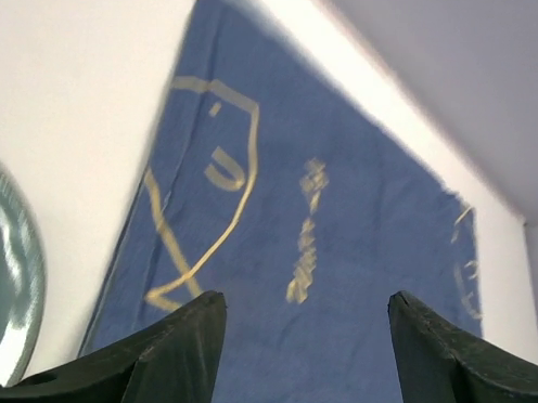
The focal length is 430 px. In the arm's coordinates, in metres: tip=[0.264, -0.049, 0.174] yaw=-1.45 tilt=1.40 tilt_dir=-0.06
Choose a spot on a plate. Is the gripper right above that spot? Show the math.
Plate: pixel (9, 255)
Where the gripper would land: (124, 356)
Gap right in the image ~ -0.072 m
Gap up in the image ~ 0.041 m
Image right, in the arm's axes = (cos(yaw), sin(yaw)) = (cos(-1.45), sin(-1.45)) = (0.121, -0.993)
Image up, in the arm's axes = (-sin(yaw), cos(yaw)) = (0.993, 0.121)
Move = gap right * image right + gap up * image up = -0.072 * (0.121, -0.993) + 0.041 * (0.993, 0.121) = (0.032, 0.076) m
Goal = tip + move = (0.264, -0.049) + (0.032, 0.076) = (0.296, 0.027) m
Length of the move = sqrt(0.032**2 + 0.076**2) = 0.082 m
Lined up (within 0.02 m)? 0.082 >= 0.02, so no
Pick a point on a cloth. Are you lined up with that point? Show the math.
Cloth: pixel (279, 203)
Where the gripper would land: (124, 356)
Gap right in the image ~ 0.110 m
Gap up in the image ~ 0.152 m
Image right, in the arm's axes = (cos(yaw), sin(yaw)) = (cos(-1.45), sin(-1.45)) = (0.121, -0.993)
Image up, in the arm's axes = (-sin(yaw), cos(yaw)) = (0.993, 0.121)
Move = gap right * image right + gap up * image up = 0.110 * (0.121, -0.993) + 0.152 * (0.993, 0.121) = (0.164, -0.091) m
Goal = tip + move = (0.264, -0.049) + (0.164, -0.091) = (0.428, -0.140) m
Length of the move = sqrt(0.164**2 + (-0.091)**2) = 0.188 m
Lined up (within 0.02 m)? 0.188 >= 0.02, so no
